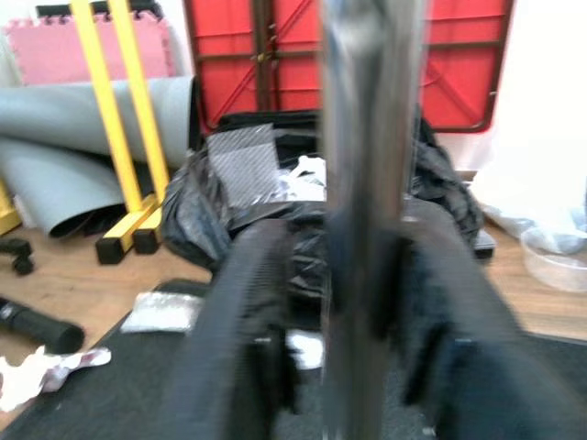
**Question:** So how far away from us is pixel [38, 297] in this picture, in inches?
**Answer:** 31.6 inches, roughly.

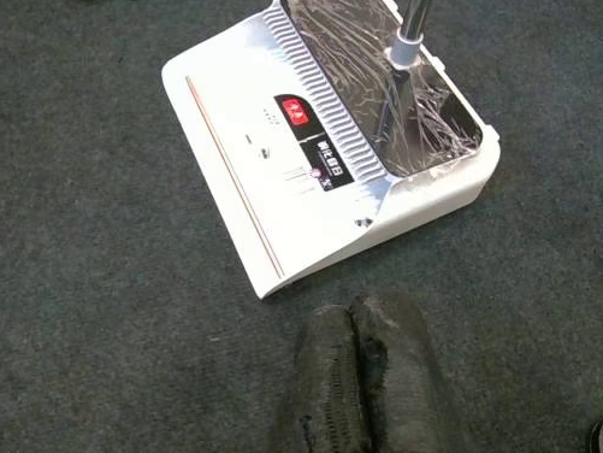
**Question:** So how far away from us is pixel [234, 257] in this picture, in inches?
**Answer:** 16.4 inches, roughly.

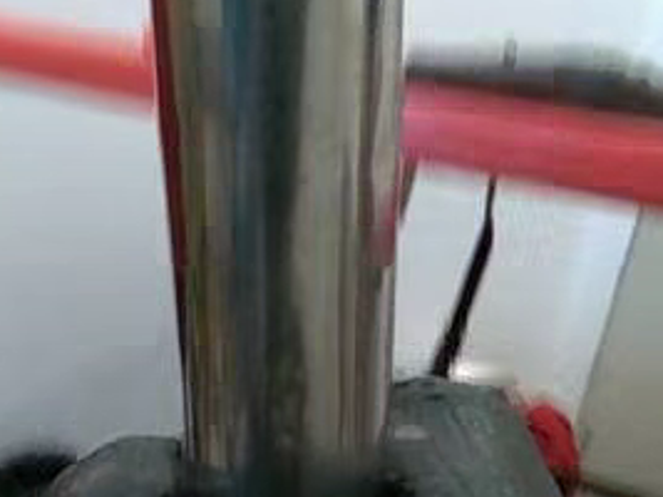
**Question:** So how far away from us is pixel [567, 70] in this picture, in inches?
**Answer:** 25.4 inches, roughly.

